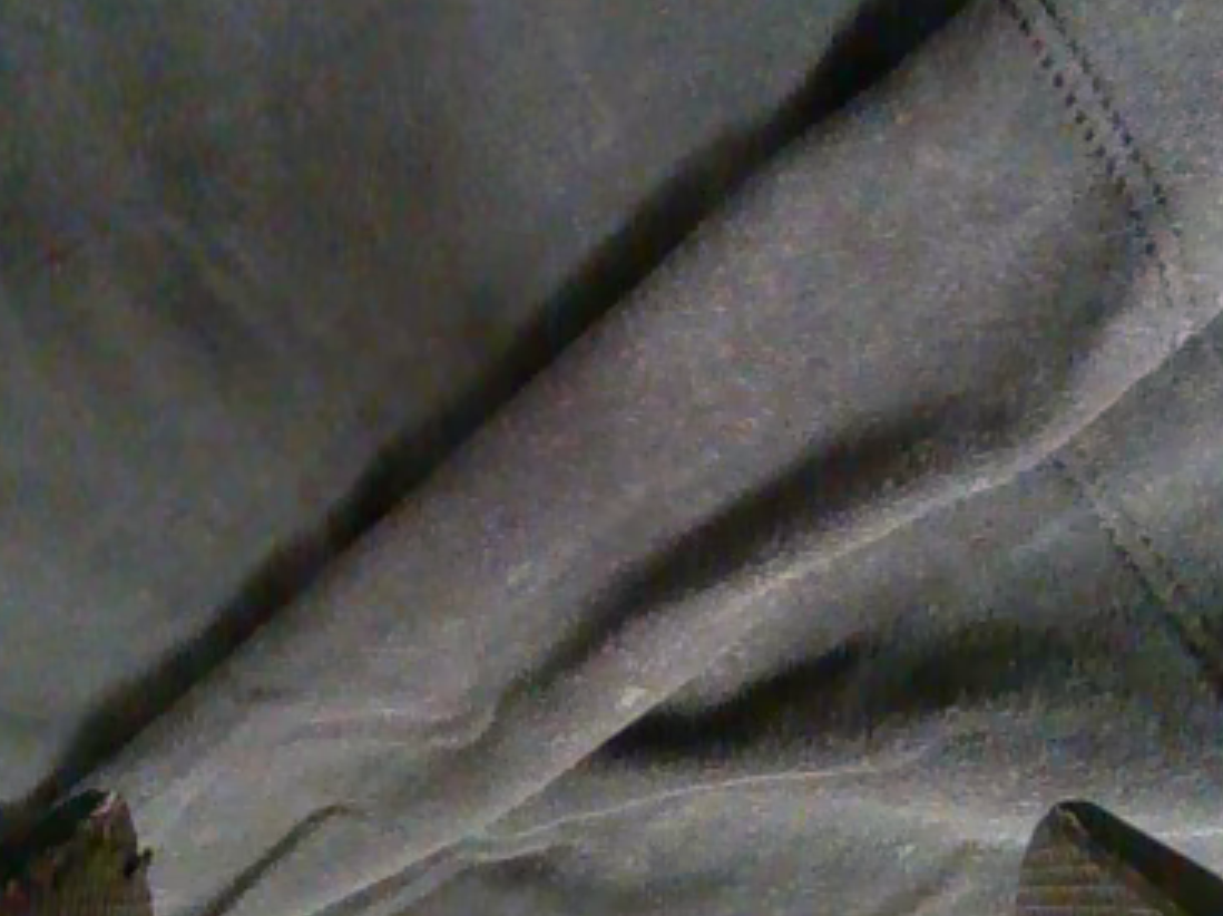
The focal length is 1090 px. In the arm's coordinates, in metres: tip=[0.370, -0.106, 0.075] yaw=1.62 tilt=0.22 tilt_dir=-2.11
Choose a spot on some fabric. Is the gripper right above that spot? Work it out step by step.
Fabric: at (603, 386)
Where the gripper would land: (675, 541)
Gap right in the picture ≈ -0.011 m
Gap up in the picture ≈ 0.024 m
Picture right, in the arm's axes = (cos(yaw), sin(yaw)) = (cos(1.62), sin(1.62)) = (-0.049, 0.999)
Picture up, in the arm's axes = (-sin(yaw), cos(yaw)) = (-0.999, -0.049)
Move = gap right × picture right + gap up × picture up = -0.011 × (-0.049, 0.999) + 0.024 × (-0.999, -0.049) = (-0.023, -0.012) m
Goal = tip + move = (0.370, -0.106) + (-0.023, -0.012) = (0.347, -0.118) m
Length of the move = √((-0.023)² + (-0.012)²) = 0.026 m
Lined up (within 0.02 m)? 0.026 ≥ 0.02, so no
